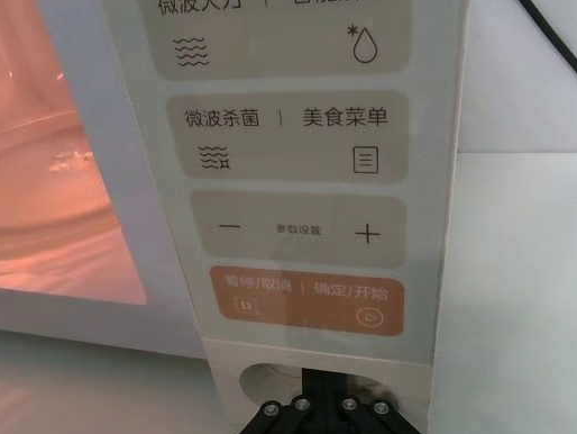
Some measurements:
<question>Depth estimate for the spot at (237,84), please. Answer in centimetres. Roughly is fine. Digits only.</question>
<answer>10</answer>
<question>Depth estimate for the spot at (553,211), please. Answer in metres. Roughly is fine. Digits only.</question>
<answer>0.32</answer>
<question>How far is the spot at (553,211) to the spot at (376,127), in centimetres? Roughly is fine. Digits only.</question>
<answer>28</answer>
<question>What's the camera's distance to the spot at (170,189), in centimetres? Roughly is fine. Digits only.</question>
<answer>13</answer>
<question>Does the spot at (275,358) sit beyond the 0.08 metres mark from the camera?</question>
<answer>Yes.</answer>
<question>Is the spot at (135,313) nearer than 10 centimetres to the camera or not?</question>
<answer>No.</answer>
